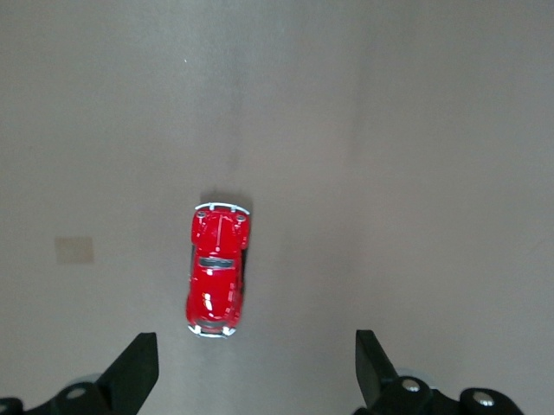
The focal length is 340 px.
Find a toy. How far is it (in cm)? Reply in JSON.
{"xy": [217, 269], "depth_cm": 25.5}
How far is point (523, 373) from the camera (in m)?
0.34
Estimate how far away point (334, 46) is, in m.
0.27
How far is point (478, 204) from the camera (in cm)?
30.1
